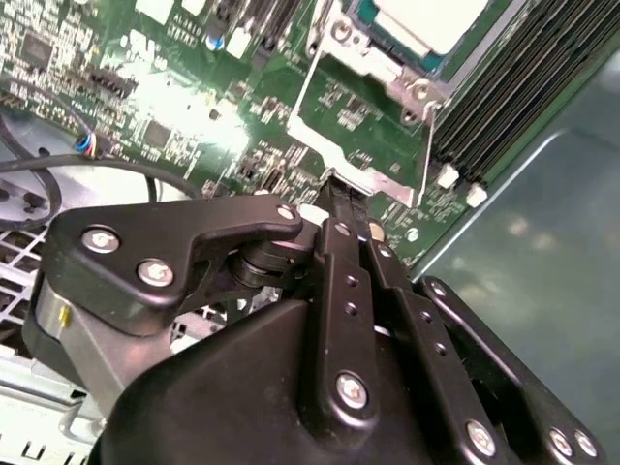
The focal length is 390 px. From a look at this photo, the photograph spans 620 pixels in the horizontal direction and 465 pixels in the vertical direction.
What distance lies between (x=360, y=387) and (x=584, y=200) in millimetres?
149

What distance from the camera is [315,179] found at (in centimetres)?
20.4

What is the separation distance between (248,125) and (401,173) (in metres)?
0.08

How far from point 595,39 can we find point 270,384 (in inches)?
8.20

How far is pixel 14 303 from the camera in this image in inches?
6.78

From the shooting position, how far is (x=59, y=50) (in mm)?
167

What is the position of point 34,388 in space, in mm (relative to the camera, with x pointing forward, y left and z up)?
(160, 115, -67)

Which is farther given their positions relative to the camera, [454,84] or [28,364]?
[454,84]

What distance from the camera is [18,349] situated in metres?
0.16

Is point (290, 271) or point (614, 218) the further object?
point (614, 218)

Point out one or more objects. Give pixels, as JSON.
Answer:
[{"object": "open cpu cover", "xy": [302, 97]}]

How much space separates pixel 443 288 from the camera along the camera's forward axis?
12.1cm

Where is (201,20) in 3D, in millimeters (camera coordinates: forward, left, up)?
(163, 46, 90)

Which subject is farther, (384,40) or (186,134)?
(186,134)

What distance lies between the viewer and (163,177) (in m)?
0.19

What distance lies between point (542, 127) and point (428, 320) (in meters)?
0.15

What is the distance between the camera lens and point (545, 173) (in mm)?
184

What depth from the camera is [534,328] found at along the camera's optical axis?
0.541 ft
